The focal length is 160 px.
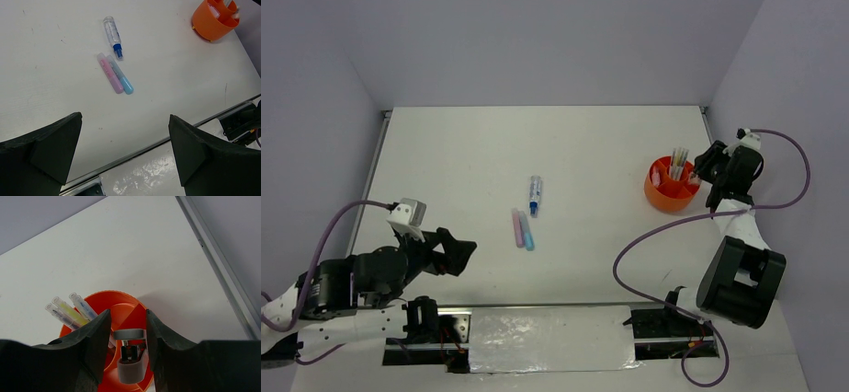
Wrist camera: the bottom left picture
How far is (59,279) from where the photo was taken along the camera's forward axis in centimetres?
39.3

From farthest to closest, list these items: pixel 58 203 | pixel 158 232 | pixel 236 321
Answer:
pixel 58 203 → pixel 158 232 → pixel 236 321

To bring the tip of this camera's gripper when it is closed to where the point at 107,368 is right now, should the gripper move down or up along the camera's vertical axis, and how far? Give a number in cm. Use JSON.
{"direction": "down", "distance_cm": 6.4}

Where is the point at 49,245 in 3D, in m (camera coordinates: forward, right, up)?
(0.440, -0.234, 0.131)

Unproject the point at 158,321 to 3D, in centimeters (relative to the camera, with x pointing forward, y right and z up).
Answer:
(11.2, 1.7, -2.0)

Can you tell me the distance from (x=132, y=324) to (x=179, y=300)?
121 mm

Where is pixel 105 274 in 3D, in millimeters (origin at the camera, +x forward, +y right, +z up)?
(352, -64, 40)

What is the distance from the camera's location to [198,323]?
264mm

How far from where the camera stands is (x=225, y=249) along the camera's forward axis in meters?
0.301

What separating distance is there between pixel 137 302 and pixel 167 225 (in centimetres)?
21.0

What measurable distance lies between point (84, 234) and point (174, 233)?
22.8 centimetres

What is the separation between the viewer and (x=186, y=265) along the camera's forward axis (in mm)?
299

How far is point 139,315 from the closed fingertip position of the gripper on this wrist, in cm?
5.5

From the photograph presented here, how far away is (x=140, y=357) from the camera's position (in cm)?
14.5

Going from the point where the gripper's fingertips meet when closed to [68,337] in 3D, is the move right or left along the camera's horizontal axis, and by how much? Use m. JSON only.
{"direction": "left", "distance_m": 0.028}

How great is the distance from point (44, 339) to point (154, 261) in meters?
0.296

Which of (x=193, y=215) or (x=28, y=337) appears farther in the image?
(x=28, y=337)

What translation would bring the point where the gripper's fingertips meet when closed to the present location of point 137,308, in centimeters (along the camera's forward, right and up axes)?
(5.5, 1.0, -0.1)

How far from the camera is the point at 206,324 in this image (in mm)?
260

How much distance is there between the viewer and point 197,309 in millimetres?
270

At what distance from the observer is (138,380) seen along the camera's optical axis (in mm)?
131

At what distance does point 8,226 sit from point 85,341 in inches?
20.50

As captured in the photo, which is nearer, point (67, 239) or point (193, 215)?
point (193, 215)

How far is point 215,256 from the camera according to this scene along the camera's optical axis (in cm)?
29.5

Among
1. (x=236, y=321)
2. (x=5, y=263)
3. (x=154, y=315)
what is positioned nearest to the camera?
(x=154, y=315)

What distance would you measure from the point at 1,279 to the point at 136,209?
43.7 centimetres
